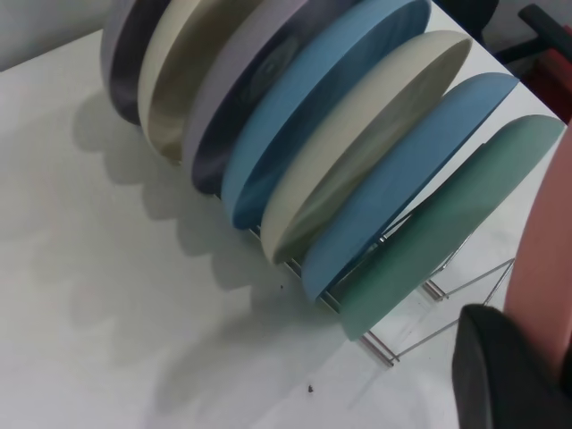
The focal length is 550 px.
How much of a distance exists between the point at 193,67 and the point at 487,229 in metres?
0.32

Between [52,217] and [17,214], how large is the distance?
2.1 centimetres

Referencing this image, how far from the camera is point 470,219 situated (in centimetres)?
28.8

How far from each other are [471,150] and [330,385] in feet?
0.98

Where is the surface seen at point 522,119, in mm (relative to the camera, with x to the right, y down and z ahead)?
(132, -58, 316)

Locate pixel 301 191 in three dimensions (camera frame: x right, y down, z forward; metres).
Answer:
(0.005, -0.015, 0.295)

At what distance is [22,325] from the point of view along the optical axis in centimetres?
32.9

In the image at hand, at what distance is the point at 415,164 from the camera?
0.920 ft

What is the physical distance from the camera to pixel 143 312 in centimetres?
35.9

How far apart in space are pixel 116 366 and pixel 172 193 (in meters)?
0.13

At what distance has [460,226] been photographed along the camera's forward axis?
0.29 metres

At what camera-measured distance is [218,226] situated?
1.340 ft

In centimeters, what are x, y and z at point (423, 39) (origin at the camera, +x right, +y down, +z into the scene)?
(7.2, -9.9, 30.2)

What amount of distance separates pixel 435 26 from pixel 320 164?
42.0 centimetres

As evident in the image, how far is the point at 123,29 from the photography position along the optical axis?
306mm

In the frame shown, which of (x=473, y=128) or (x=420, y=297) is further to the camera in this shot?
(x=420, y=297)

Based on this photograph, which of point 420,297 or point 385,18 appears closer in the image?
point 385,18

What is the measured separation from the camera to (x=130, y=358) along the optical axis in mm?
343

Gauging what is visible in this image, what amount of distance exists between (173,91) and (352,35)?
11.5cm

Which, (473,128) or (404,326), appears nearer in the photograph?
(473,128)

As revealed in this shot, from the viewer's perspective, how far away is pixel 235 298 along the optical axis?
388 millimetres
